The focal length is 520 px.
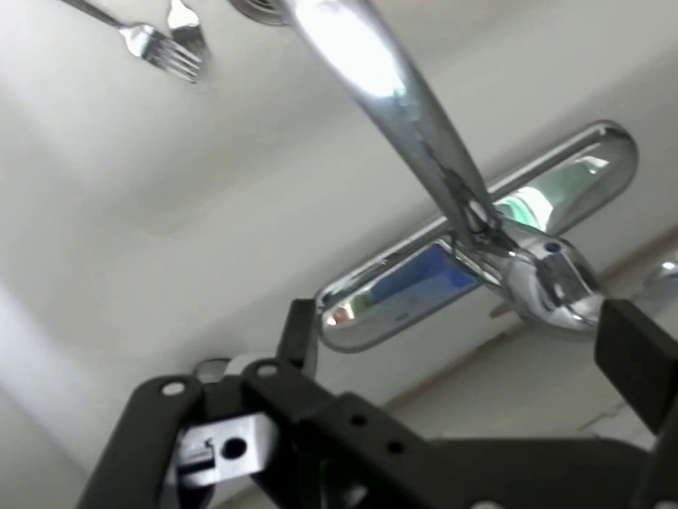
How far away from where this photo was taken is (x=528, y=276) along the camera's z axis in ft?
0.89

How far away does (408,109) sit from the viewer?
211 mm

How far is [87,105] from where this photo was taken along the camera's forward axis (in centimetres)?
46.3

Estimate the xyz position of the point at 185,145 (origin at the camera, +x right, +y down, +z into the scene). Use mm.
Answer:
(-141, -100, 489)

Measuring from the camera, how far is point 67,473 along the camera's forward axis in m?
0.37

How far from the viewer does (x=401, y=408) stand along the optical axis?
39.6cm

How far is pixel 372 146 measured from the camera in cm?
45.0

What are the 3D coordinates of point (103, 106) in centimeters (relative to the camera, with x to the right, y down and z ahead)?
(-20.5, -12.9, 46.7)

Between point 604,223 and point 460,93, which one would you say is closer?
point 604,223

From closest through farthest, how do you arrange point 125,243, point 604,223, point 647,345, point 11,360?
point 647,345 → point 11,360 → point 604,223 → point 125,243

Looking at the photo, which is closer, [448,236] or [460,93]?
[448,236]

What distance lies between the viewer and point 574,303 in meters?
0.27

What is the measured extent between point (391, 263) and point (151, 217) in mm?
255

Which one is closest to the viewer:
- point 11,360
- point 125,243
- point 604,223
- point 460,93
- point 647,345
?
point 647,345

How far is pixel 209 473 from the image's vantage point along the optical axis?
0.11 metres

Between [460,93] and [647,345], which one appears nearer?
[647,345]

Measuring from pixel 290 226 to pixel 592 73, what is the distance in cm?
23.7

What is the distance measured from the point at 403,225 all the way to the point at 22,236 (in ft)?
0.85

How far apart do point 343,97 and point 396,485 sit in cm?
46.4

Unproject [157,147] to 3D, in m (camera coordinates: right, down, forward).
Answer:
(-0.164, -0.097, 0.485)

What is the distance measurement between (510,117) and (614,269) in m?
0.14

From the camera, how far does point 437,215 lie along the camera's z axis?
35.0 cm

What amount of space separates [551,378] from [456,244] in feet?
0.43
